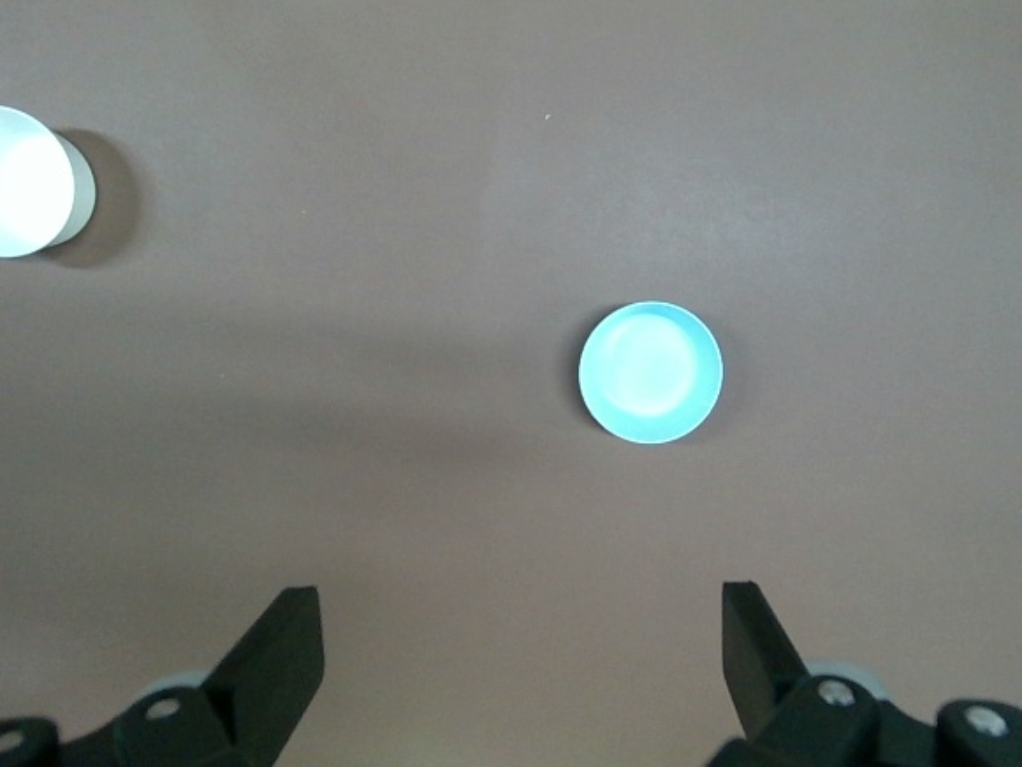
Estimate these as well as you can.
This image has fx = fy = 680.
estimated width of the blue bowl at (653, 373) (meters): 0.124
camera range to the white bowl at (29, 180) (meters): 0.573
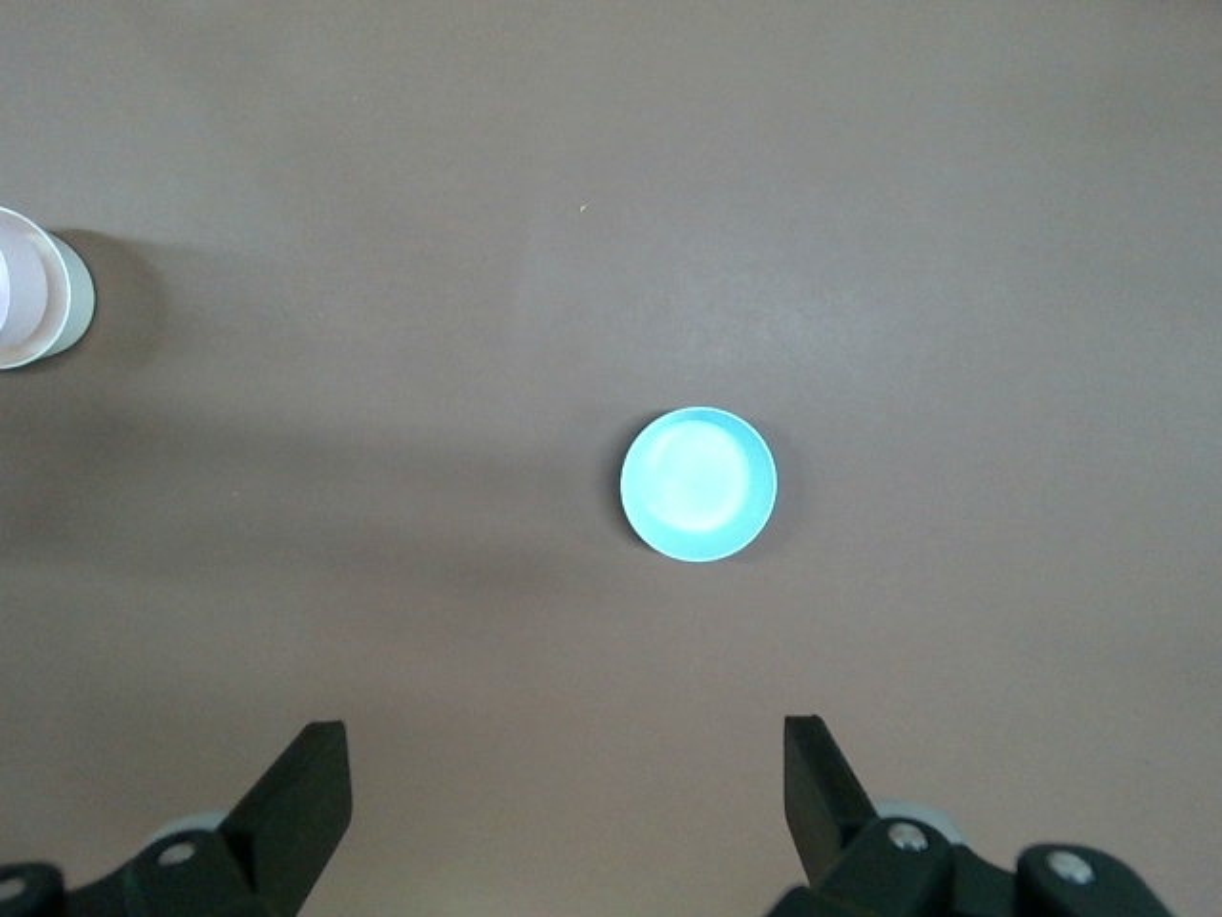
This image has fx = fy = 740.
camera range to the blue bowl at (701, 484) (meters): 0.607
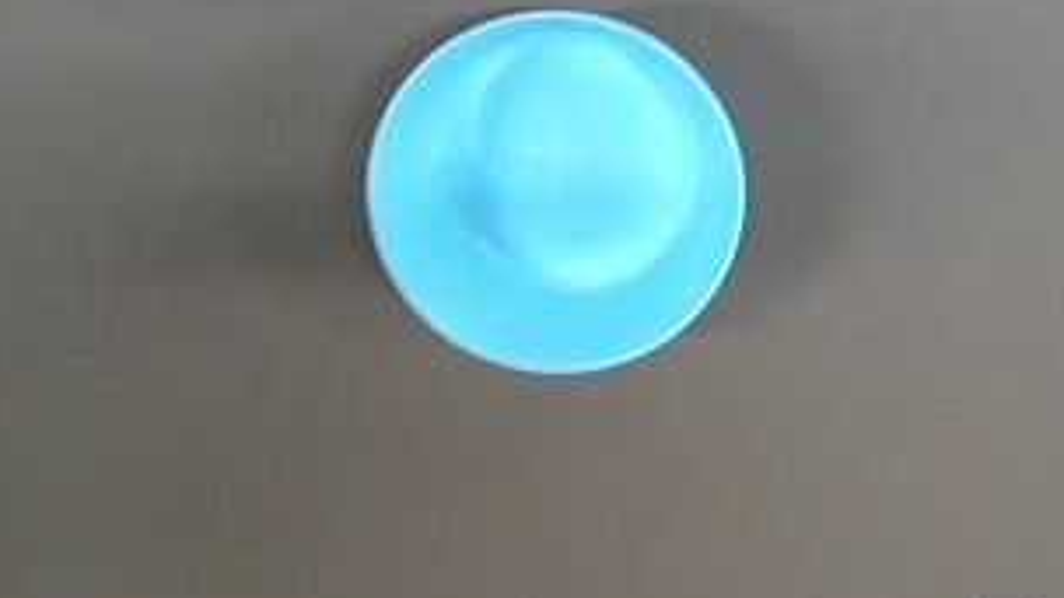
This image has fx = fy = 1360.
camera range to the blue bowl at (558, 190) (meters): 0.475
